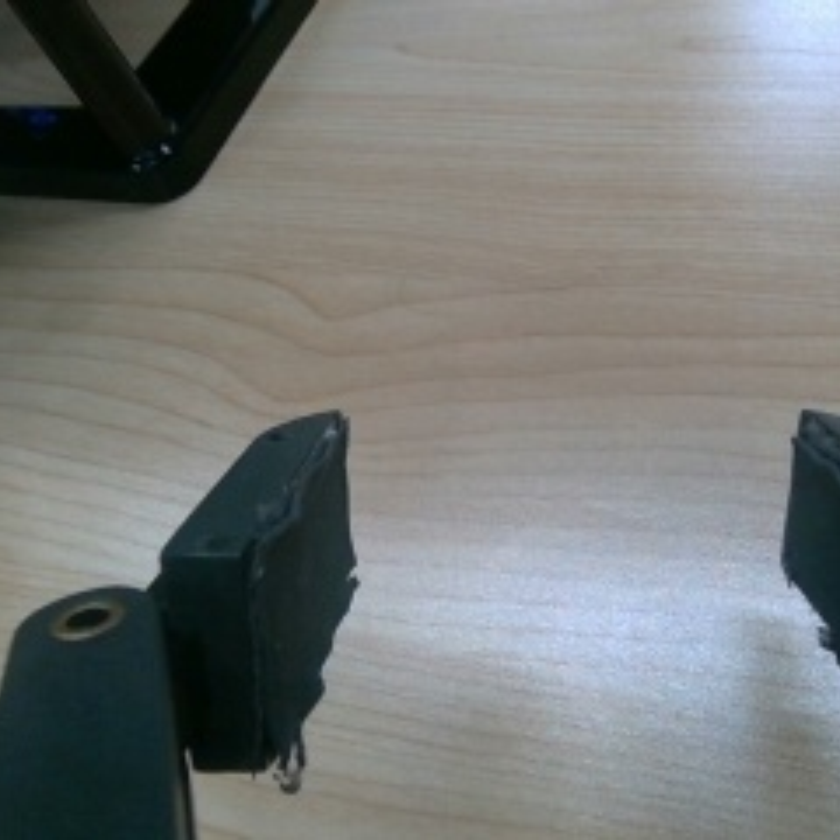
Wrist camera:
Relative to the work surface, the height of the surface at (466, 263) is 0.0 centimetres.
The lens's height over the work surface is 14.1 centimetres.
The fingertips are 4.1 centimetres off the work surface.
